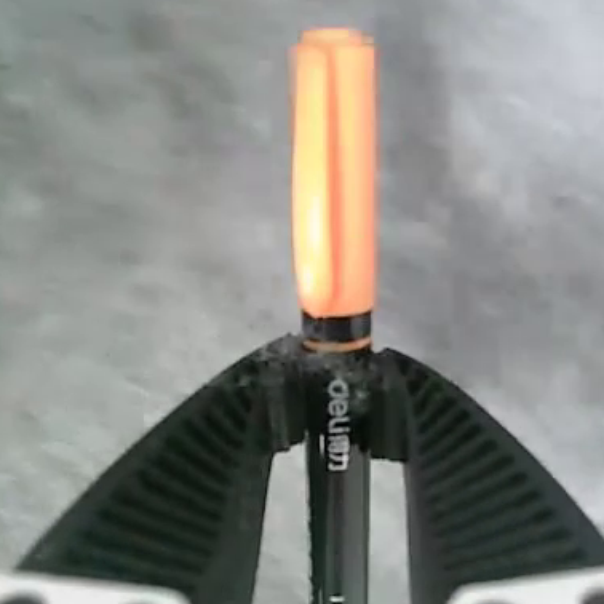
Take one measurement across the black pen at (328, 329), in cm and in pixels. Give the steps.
Physical size ≈ 1.1 cm
Opposite edges: (302, 329), (371, 329)
Size in pixels = 371 - 302 = 69 px
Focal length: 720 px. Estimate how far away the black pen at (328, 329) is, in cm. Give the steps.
Depth = focal length × physical size / size in pixels = 720 × 1.1 / 69 = 11.5 cm
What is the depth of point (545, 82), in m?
0.131
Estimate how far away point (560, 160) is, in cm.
13.6
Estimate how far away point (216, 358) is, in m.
0.149
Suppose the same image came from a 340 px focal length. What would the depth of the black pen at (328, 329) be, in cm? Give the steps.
Depth = focal length × physical size / size in pixels = 340 × 1.1 / 69 = 5.4 cm
